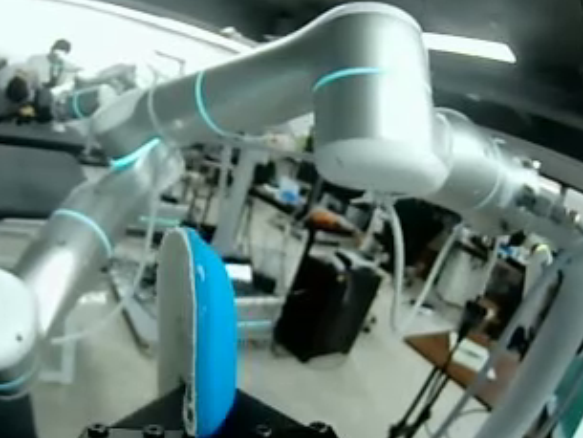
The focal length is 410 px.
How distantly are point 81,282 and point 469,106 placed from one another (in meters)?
5.991

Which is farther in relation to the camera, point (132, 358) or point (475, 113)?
point (475, 113)

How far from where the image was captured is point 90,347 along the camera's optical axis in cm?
161.7

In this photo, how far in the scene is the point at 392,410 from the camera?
6.320ft

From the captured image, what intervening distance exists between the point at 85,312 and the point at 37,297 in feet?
5.712

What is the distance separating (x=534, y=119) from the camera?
446.8 centimetres

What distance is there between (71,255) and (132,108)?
0.772 feet

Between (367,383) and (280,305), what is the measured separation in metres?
0.679

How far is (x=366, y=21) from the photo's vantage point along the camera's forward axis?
352 mm

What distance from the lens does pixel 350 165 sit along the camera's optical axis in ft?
1.212

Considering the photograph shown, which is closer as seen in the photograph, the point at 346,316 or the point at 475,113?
the point at 346,316

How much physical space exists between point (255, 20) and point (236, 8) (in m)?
0.347

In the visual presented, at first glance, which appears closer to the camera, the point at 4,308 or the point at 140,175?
the point at 4,308

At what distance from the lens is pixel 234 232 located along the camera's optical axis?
2.195 meters

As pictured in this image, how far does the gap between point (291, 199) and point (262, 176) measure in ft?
0.811

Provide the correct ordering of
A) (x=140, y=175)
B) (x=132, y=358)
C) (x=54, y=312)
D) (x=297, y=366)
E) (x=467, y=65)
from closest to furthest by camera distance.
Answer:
(x=54, y=312), (x=140, y=175), (x=132, y=358), (x=297, y=366), (x=467, y=65)

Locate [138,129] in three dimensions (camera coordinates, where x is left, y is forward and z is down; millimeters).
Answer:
(212, 535, -131)

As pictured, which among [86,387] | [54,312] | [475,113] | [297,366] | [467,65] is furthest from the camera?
[475,113]

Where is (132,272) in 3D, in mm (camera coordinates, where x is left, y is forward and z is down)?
(998, 2411, 338)

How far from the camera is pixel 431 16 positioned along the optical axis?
3897mm

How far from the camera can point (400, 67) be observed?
35.4 cm

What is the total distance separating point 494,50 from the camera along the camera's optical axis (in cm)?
340.4

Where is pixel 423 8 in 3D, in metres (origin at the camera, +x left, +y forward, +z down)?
(-1.495, 3.733, -2.201)
